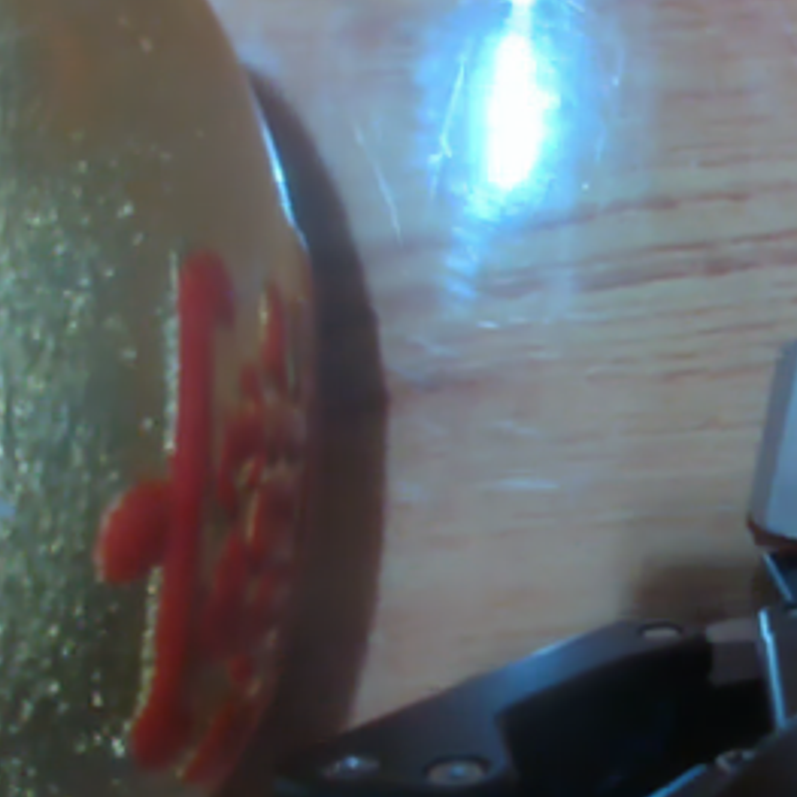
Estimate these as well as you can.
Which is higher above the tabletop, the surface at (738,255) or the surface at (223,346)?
The surface at (223,346) is higher.
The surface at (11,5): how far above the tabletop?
It's 0.103 m up.
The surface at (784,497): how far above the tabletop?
It's 0.031 m up.
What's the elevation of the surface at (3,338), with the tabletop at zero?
It's 0.104 m up.
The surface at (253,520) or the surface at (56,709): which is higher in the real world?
It's the surface at (56,709).
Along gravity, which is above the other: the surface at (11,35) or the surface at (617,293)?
The surface at (11,35) is higher.
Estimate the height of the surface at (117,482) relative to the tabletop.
It's 0.096 m up.
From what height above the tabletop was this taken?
It's 0.239 m up.
